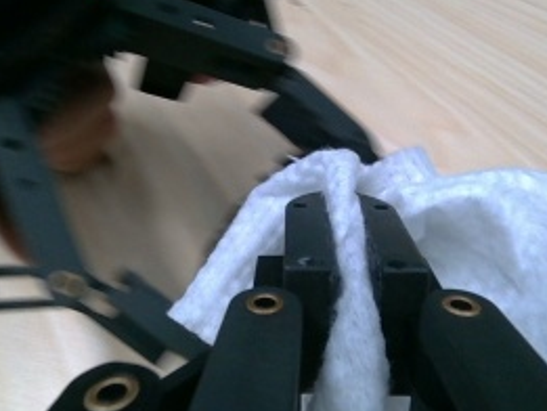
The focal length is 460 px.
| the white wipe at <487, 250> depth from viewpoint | 9.8cm |
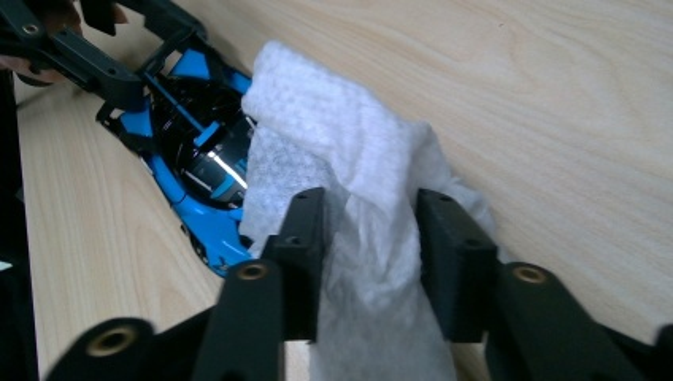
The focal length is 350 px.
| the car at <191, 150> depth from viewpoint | 15.2cm |
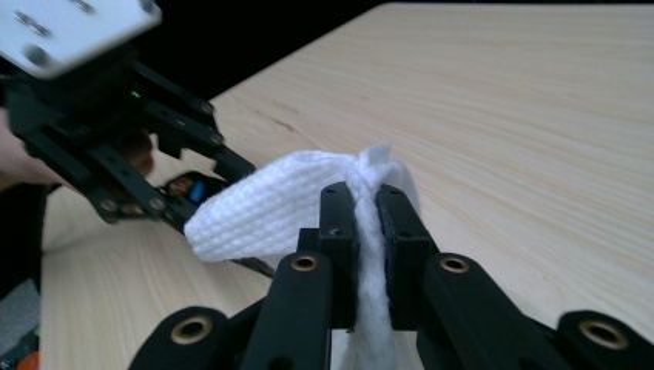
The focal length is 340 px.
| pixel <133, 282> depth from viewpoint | 25.3cm |
